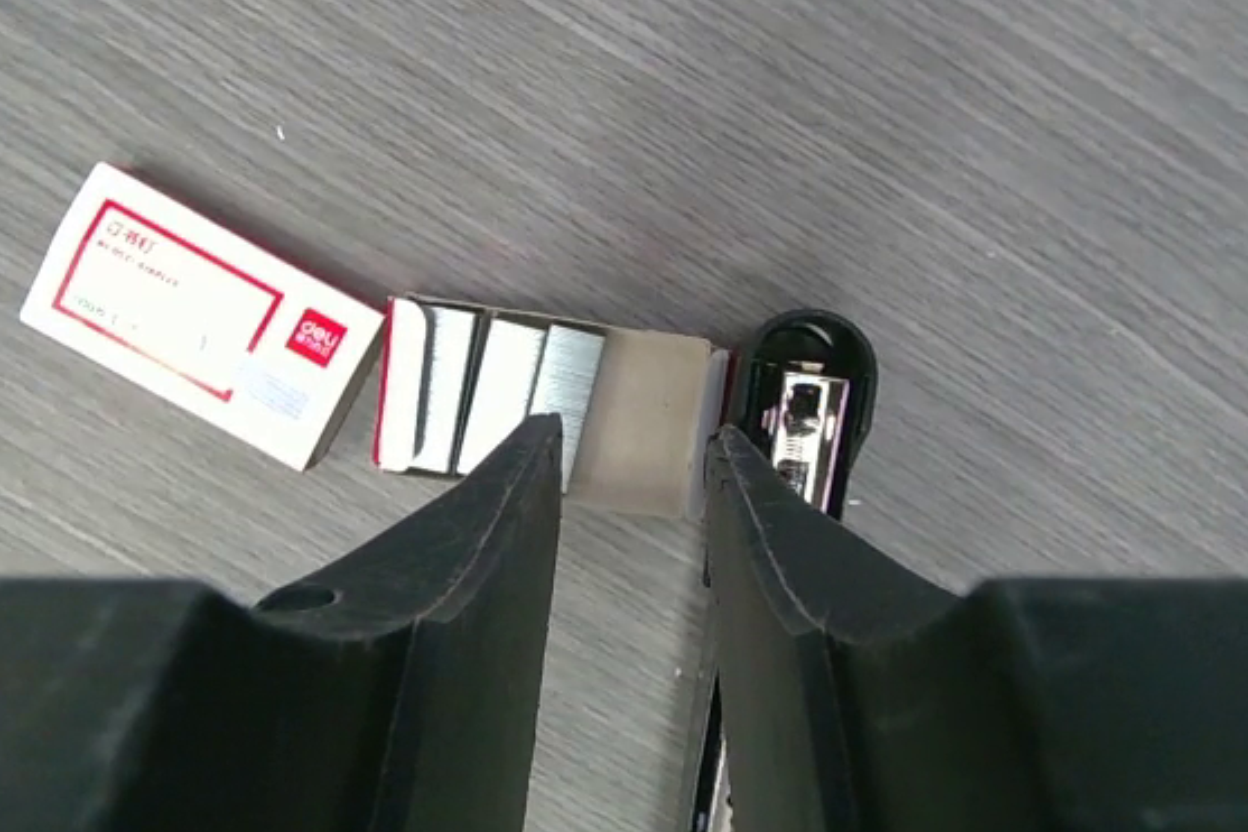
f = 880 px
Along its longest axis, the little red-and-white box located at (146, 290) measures 7.1 centimetres.
